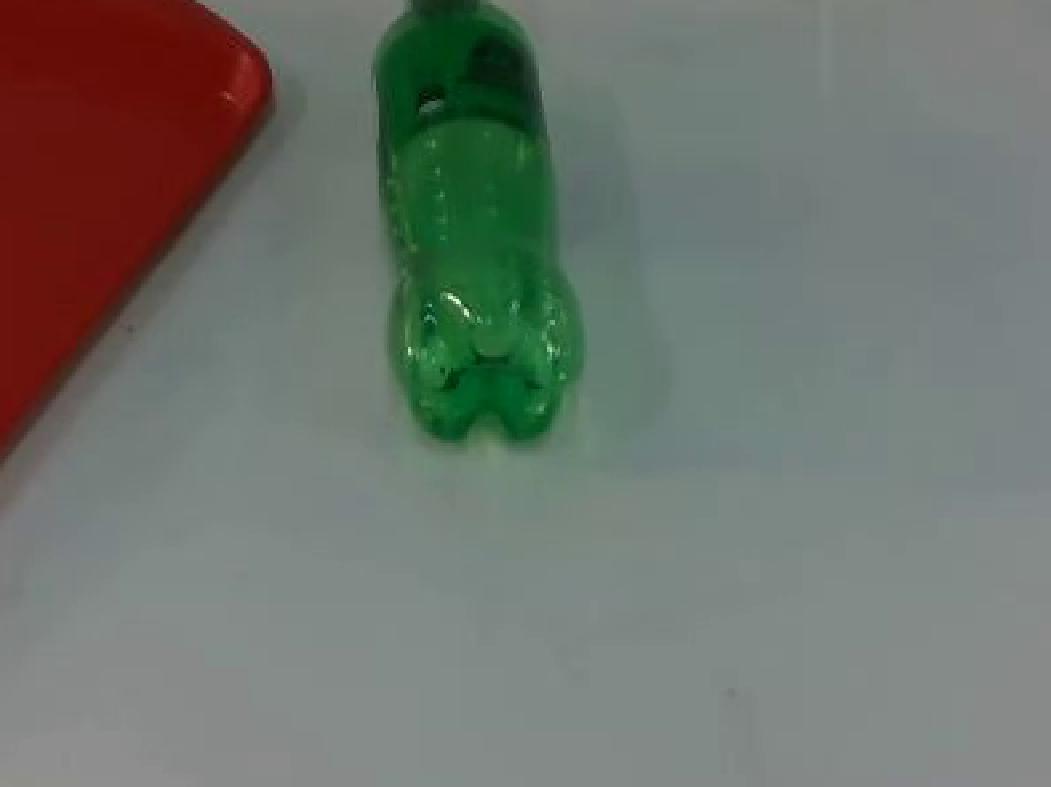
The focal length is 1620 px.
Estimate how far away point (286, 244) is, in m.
0.580
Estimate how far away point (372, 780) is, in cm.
43.5
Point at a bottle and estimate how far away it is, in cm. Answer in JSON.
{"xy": [489, 340], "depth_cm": 47.8}
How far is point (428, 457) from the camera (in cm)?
51.1
